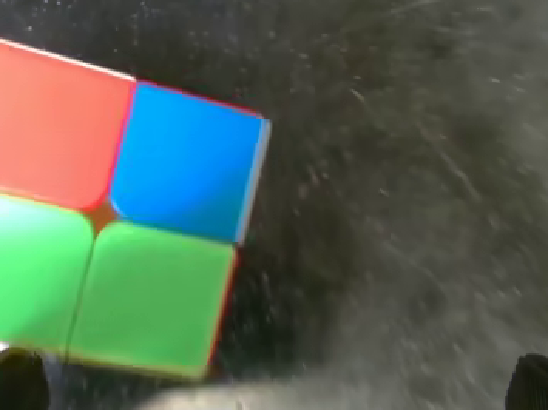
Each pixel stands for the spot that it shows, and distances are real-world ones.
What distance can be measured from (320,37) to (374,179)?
0.046 meters

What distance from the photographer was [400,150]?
160mm

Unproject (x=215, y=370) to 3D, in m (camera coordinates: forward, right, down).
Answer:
(0.147, -0.017, 0.048)

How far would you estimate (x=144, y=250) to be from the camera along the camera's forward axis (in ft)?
0.316

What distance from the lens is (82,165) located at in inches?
3.77

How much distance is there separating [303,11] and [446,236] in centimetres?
8.4

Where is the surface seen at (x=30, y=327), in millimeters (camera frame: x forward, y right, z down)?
(93, -45, 23)

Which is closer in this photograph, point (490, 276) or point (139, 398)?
point (139, 398)

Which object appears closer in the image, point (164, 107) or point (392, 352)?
point (164, 107)

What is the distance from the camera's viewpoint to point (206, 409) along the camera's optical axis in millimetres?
146

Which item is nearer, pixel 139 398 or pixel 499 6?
pixel 139 398

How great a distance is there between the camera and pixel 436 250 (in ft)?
0.536

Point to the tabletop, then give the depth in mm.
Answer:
[483, 105], 167 mm

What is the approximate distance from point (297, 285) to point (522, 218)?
0.270ft

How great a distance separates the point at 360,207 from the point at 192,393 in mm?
74

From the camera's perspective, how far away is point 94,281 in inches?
3.73

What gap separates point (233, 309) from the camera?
14.8cm

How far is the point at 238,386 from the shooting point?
0.487ft
